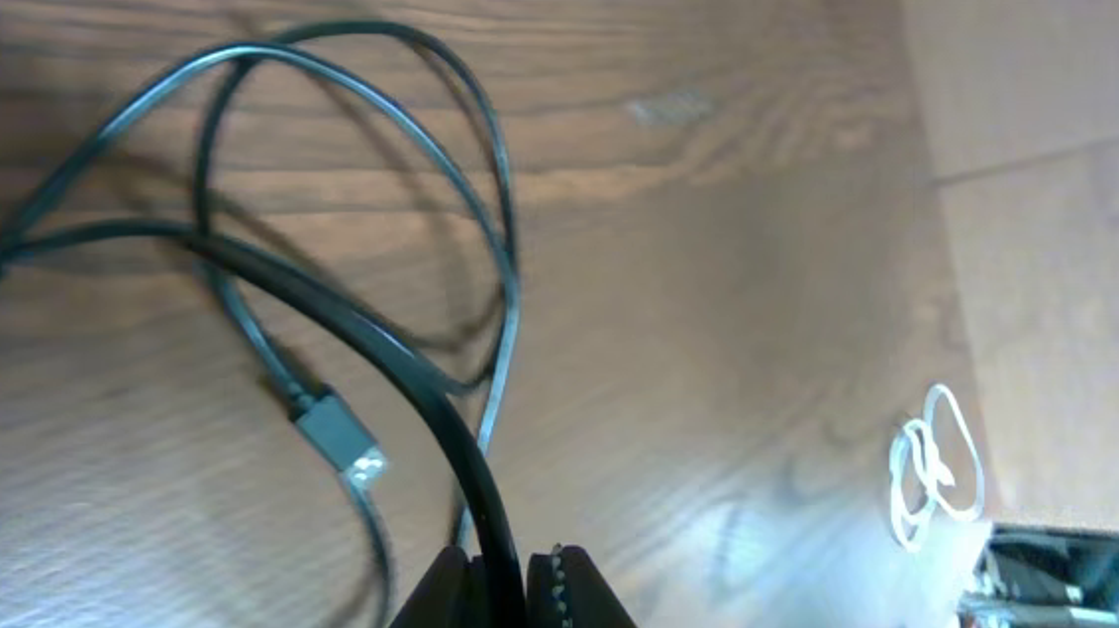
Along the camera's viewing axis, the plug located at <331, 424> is 8 in out.
